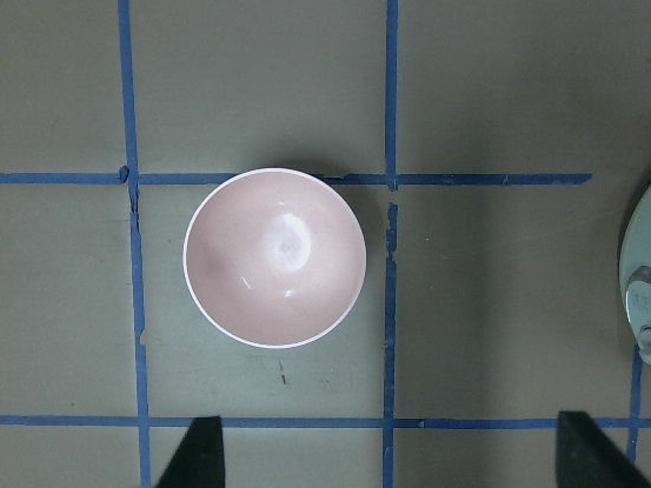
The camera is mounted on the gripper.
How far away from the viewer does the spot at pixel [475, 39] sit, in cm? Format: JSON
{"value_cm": 47.9}
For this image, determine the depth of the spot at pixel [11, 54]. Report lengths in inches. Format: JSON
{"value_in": 19.6}
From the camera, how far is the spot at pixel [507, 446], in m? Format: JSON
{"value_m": 0.532}
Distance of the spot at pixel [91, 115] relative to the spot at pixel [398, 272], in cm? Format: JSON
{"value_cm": 31.7}
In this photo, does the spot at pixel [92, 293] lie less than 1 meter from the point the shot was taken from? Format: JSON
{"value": true}
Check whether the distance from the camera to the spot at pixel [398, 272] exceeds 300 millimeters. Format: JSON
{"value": true}
